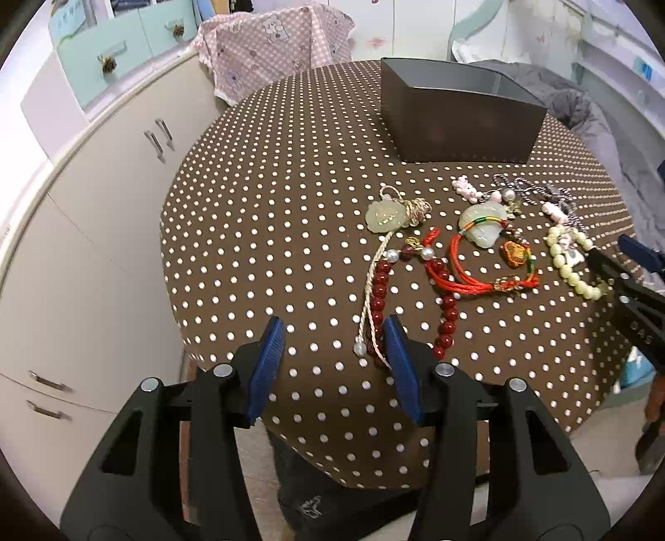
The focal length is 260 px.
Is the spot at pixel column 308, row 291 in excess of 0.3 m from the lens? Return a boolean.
False
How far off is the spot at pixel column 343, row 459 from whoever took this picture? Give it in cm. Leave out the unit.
9.1
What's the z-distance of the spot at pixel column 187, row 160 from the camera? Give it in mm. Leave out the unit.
232
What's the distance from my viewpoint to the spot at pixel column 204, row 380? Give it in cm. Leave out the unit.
6.8
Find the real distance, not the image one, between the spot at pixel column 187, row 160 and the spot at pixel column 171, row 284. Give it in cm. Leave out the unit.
15.7
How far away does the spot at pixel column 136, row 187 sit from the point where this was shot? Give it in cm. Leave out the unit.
52.7
